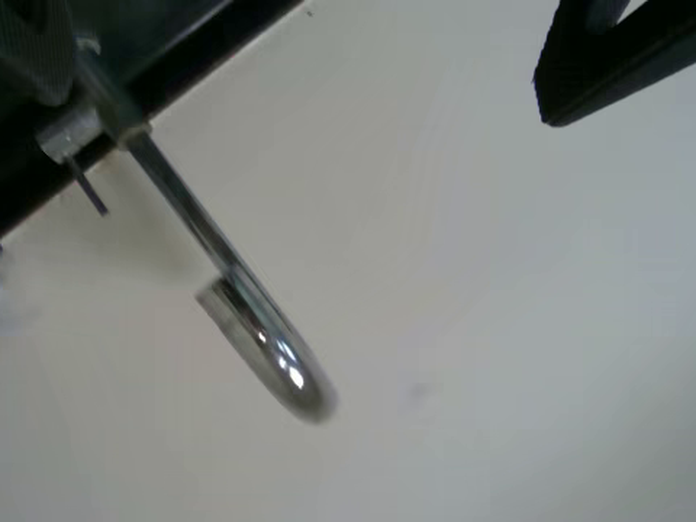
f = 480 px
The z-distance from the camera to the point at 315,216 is 42.4 cm.
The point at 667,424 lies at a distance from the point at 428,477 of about 19.9 cm.
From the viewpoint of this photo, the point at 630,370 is 41.1 cm away.
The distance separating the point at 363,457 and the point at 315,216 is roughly 21.1 cm.
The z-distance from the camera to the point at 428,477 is 40.5 cm.
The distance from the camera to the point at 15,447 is 40.4 cm.
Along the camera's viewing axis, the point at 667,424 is 40.9 cm out.
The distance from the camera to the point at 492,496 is 40.4 cm.
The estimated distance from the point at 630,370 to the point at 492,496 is 15.4 cm.
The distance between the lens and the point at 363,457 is 40.5 cm.
